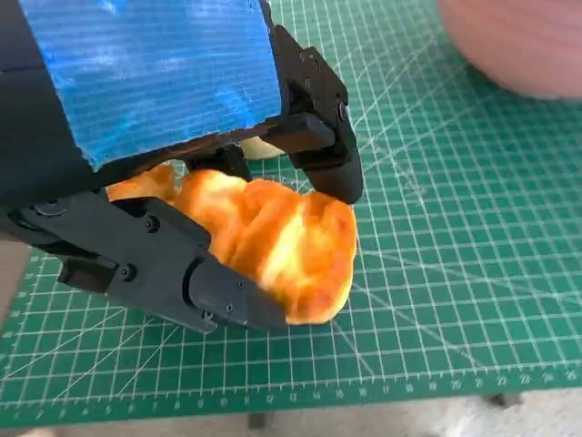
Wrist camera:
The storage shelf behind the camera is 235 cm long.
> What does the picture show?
A dark mechanical gripper with a blue patch holds a bumpy, bread-like object over a green mat, with a rounded pink object in the corner.
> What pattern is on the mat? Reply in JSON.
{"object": "mat", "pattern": "grid"}
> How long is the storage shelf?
The storage shelf is 235 cm long.
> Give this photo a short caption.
A black robotic gripper closes around a soft-looking orange item above a work mat.
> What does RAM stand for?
Random access memory
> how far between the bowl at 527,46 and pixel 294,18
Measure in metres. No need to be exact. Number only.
0.18
